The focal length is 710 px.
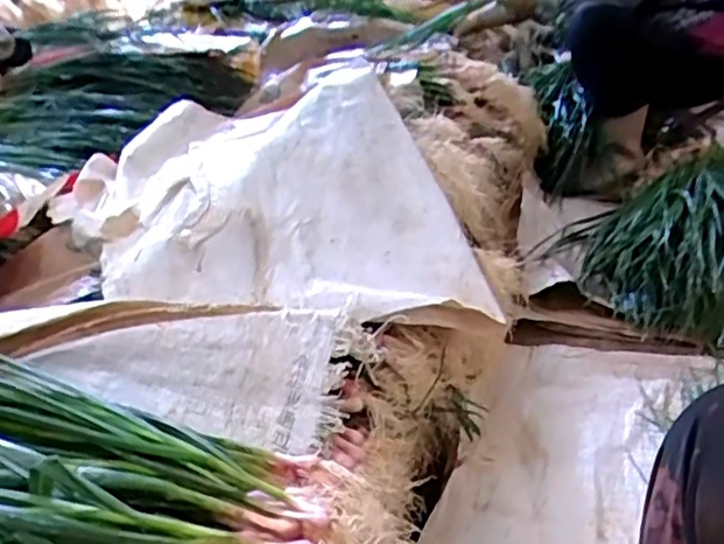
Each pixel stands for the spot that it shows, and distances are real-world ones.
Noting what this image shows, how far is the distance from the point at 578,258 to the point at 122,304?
79.9cm

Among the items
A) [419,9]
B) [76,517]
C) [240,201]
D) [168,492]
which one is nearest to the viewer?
[76,517]

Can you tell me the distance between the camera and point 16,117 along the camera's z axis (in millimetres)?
1387

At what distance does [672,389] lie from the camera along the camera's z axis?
1014 millimetres

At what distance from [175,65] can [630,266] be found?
94.5 centimetres

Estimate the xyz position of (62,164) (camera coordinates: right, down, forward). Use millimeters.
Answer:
(-512, -184, 1210)

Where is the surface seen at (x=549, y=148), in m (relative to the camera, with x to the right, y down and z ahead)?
(0.369, -0.242, 1.392)

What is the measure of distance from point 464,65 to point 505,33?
1.546ft

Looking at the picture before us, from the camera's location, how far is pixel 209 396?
2.071 feet

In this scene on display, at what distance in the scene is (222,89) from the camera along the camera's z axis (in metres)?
1.465

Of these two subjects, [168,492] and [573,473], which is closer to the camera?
[168,492]

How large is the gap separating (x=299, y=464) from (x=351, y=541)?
0.091 m

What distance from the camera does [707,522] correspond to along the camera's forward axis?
1.349ft

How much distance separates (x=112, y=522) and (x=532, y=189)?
3.698ft

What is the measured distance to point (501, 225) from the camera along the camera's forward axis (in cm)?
130.6

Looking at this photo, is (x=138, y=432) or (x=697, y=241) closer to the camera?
(x=138, y=432)

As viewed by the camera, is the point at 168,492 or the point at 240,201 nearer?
the point at 168,492

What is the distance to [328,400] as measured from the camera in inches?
24.08

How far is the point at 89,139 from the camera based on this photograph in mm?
1289

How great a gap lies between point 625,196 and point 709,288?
46.6 centimetres

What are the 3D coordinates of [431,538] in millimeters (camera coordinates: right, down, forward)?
(83, 315, 836)

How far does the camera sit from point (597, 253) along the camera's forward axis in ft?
3.806

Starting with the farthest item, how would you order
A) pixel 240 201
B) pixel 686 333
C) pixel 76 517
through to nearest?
pixel 686 333
pixel 240 201
pixel 76 517
